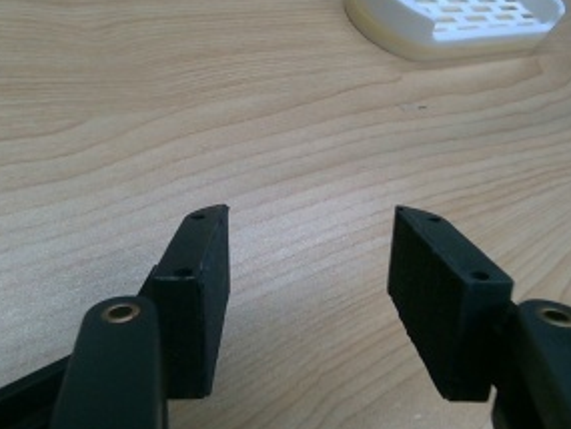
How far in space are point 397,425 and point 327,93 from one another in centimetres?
13.9

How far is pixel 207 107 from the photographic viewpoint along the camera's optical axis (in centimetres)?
17.1

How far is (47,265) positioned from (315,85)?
13.7 centimetres

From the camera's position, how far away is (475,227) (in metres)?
0.183

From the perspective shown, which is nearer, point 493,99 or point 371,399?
point 371,399

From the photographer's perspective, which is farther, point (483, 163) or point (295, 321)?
point (483, 163)

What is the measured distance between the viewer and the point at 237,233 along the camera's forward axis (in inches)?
5.67

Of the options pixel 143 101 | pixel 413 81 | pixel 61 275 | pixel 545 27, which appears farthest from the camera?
pixel 545 27

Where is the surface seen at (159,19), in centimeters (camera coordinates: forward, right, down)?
(19.1, -5.6, -8.7)

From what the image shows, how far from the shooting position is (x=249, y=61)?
7.68 inches

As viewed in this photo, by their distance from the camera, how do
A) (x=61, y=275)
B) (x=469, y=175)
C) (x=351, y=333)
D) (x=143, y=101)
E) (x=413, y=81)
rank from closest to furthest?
(x=61, y=275) < (x=351, y=333) < (x=143, y=101) < (x=469, y=175) < (x=413, y=81)

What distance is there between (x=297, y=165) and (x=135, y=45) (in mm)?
84

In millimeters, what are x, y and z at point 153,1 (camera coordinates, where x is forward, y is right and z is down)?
(197, -61, -98)

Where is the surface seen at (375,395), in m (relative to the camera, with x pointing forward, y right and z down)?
(0.129, 0.027, 0.054)

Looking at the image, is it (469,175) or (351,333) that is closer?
(351,333)

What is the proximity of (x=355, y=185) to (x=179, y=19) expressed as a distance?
0.111m

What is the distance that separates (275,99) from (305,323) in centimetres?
9.9

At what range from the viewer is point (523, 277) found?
17.6cm

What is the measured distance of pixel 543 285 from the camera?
0.177 m

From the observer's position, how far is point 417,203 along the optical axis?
0.180m

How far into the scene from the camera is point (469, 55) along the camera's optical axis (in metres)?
0.264

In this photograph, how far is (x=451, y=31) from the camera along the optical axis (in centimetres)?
24.5

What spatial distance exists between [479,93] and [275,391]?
0.205 meters
